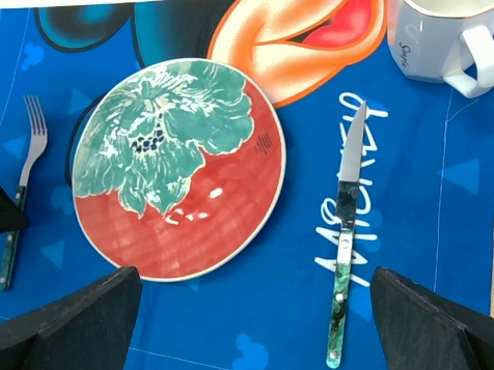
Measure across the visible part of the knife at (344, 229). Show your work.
Real span ≈ 22.1 cm
Endpoints: (331, 368), (355, 114)
Span in the image = √((355 − 331)² + (368 − 114)²) = 255 px
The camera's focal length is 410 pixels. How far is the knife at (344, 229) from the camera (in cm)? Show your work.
Depth = focal length × real span ÷ span in the image = 410 × 22.1 ÷ 255 = 35.5 cm
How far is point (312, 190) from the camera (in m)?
0.37
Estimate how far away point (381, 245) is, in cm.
34.4
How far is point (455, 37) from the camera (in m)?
0.27
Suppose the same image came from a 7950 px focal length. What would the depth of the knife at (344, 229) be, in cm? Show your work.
Depth = focal length × real span ÷ span in the image = 7950 × 22.1 ÷ 255 = 689.0 cm
